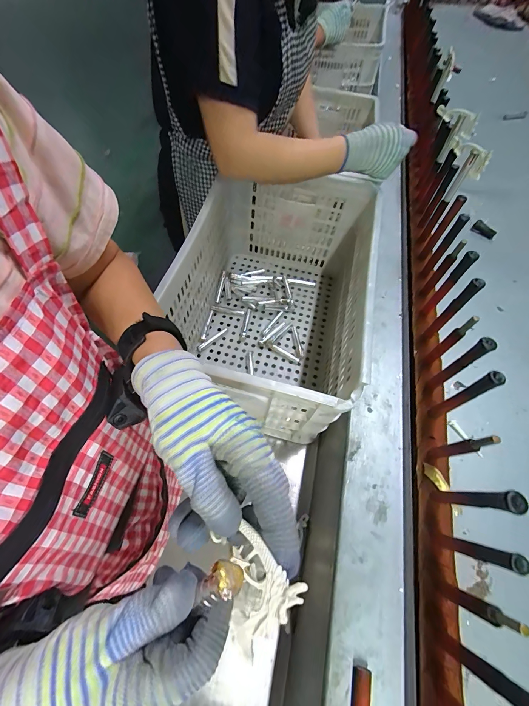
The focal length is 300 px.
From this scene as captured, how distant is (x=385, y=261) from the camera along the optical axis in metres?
0.719

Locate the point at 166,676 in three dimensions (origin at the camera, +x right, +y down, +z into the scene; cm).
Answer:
(-5.5, 17.8, 16.4)

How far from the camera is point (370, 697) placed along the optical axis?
0.336 m

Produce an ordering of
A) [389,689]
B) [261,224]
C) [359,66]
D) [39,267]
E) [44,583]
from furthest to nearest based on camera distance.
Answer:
[359,66] > [261,224] > [389,689] > [44,583] > [39,267]

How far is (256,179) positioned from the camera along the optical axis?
562 mm

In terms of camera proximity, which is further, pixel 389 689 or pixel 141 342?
pixel 389 689

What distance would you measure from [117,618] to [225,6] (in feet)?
2.087

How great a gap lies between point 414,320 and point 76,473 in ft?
1.926

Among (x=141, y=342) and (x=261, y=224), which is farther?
(x=261, y=224)

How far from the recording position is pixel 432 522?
40.7 cm

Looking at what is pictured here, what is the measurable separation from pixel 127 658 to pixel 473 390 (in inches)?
17.43

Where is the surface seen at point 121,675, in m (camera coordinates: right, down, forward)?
(-0.081, 0.181, 0.167)

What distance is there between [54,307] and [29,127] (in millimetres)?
123

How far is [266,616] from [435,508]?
34.7 cm

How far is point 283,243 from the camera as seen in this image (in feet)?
2.708

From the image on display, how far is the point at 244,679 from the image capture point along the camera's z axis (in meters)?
0.474

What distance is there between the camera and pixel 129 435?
1.003 feet

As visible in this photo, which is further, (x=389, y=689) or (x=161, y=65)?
(x=161, y=65)

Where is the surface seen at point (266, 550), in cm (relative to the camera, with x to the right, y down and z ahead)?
(0.0, 11.7, 17.8)

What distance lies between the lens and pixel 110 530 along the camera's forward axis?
0.978 feet

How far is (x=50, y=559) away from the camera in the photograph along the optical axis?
0.752 feet

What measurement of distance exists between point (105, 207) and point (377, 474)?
1.605ft

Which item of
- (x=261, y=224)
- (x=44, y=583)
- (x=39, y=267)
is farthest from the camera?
(x=261, y=224)
